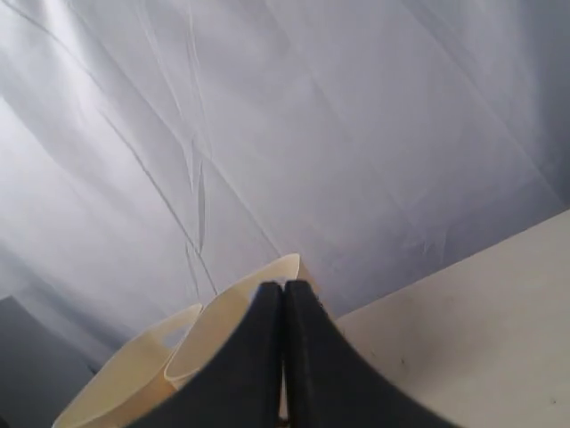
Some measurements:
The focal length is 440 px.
Could you figure out which of pixel 200,235 and pixel 321,348 is farther away?
pixel 200,235

Does the camera see pixel 558,104 at a greater distance than pixel 231,346?
yes

Report the depth value at pixel 314,139. No need to be exact.
31 inches

Distance of pixel 289,320 from the lens? No need to be exact.
4 inches

Range to pixel 175,30? No need to be exact.
30 inches

